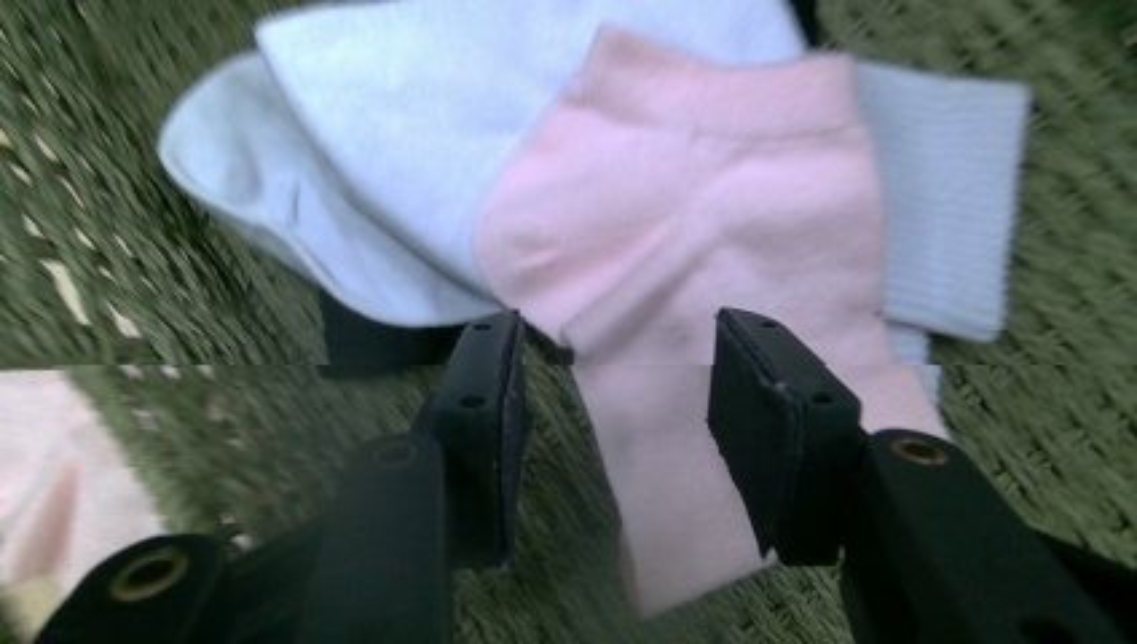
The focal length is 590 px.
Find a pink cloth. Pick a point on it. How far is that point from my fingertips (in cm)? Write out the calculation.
Where the fingertips would meet: at (613, 355), depth ≈ 11.2 cm
Pink cloth: at (685, 199), depth ≈ 13.6 cm
Ahead = object depth − fingertip depth = 13.6 − 11.2 = 2.4 cm
Right of the fingertips ≈ 1.9 cm
Down from the fingertips ≈ -3.5 cm
Distance = √(ahead² + right² + down²) = √(2.4² + 1.9² + (-3.5)²) = 4.6 cm
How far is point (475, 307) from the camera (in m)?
0.157
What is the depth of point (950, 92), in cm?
15.2
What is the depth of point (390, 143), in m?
0.142
